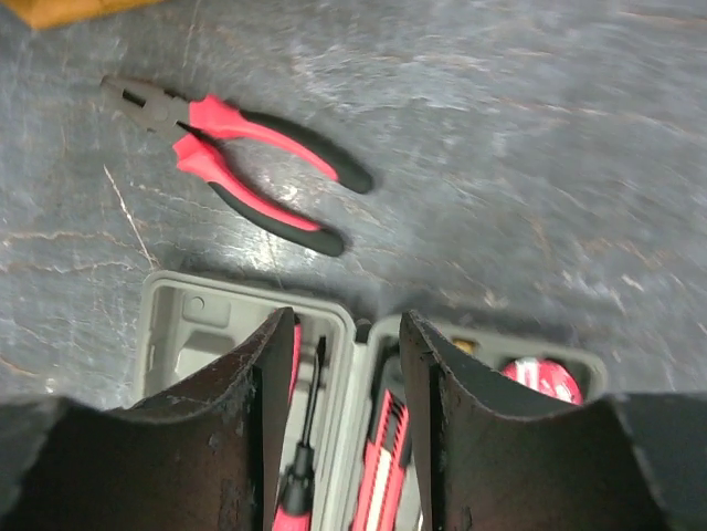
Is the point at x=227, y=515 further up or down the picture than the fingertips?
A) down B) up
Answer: A
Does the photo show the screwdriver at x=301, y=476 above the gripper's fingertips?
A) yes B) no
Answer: B
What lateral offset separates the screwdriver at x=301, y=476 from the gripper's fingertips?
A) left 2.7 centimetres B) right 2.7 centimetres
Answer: A
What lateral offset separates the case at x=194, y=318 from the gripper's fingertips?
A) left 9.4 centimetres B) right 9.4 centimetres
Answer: A
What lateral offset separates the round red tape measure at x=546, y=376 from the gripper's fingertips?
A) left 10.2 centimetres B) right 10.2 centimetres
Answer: B
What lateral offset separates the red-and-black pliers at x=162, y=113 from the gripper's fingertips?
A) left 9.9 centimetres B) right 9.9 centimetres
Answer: A
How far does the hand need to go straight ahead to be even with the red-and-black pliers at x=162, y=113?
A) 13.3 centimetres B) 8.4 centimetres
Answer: A
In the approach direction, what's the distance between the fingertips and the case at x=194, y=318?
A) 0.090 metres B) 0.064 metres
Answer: B
